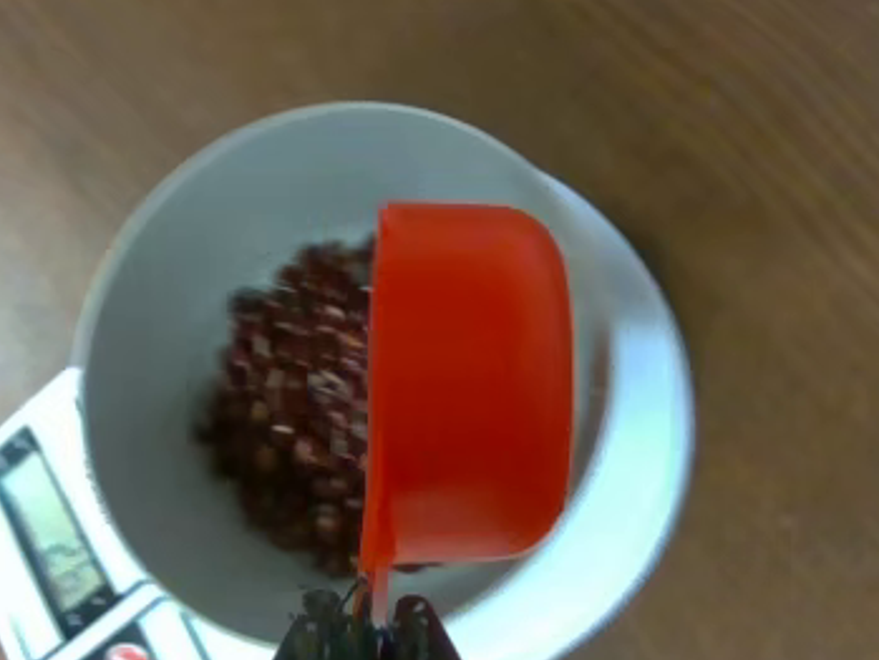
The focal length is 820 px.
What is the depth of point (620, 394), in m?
0.202
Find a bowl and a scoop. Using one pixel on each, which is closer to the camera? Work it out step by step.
Bowl: pixel (283, 187), depth ≈ 21.0 cm
Scoop: pixel (469, 374), depth ≈ 11.1 cm
Comparison: 11.1 < 21.0
Closer: scoop
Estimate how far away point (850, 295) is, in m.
0.233
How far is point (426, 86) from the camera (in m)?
0.285
